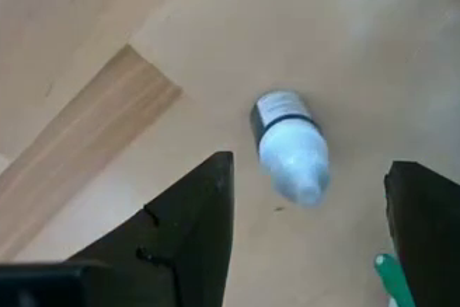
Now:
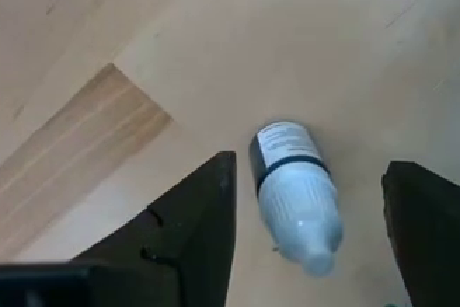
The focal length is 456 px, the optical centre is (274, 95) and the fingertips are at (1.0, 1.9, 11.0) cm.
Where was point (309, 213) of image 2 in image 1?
[300, 158]
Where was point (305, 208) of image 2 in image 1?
[297, 154]
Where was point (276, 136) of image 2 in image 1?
[273, 102]
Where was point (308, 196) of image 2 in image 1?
[300, 145]
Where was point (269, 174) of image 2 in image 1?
[267, 130]
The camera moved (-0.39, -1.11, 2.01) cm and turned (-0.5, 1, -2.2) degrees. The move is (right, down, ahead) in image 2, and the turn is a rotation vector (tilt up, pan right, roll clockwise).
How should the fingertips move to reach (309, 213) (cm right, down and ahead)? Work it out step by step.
Same point in image 1: (300, 158)
Lens distortion: small
Corrected for the turn = (300, 158) rotated by (0.5, -1, 2.2) degrees = (290, 155)
Disparity in y = 155 − 213 = -58 px
Pixels from centre = 155 − 95 = 60 px
Depth = (focal length × move down − pixels from centre × move ahead) ÷ disparity = (456 × (-1.11) − 60 × 2.01) ÷ (-58) = (-506.16 − 120.6) ÷ (-58) = -626.76 ÷ (-58) = 10.8 cm
Right of the camera = (x − centre x) × depth ÷ focal length = (309 − 274) × 10.8 ÷ 456 = 0.8 cm
Down from the camera = (y − centre y) × depth ÷ focal length = (213 − 95) × 10.8 ÷ 456 = 2.8 cm
From the fingertips = (right, down, depth) − fingertips = (0.8, 2.8, 10.8) − (1.0, 1.9, 11.0) = (-0.2, 0.9, -0.2) cm
Is that point where the fingertips would close? yes
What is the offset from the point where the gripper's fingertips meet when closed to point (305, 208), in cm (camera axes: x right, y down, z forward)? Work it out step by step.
Same point in image 1: (297, 154)
Lens distortion: small
Corrected for the turn = (297, 154) rotated by (0.5, -1, 2.2) degrees = (287, 151)
Disparity in y = 151 − 208 = -57 px
Pixels from centre = 151 − 95 = 56 px
Depth = (focal length × move down − pixels from centre × move ahead) ÷ disparity = (456 × (-1.11) − 56 × 2.01) ÷ (-57) = (-506.16 − 112.56) ÷ (-57) = -618.72 ÷ (-57) = 10.9 cm
Right of the camera = (x − centre x) × depth ÷ focal length = (305 − 274) × 10.9 ÷ 456 = 0.7 cm
Down from the camera = (y − centre y) × depth ÷ focal length = (208 − 95) × 10.9 ÷ 456 = 2.7 cm
From the fingertips = (right, down, depth) − fingertips = (0.7, 2.7, 10.9) − (1.0, 1.9, 11.0) = (-0.3, 0.8, -0.1) cm
Is that point where the fingertips would close? yes
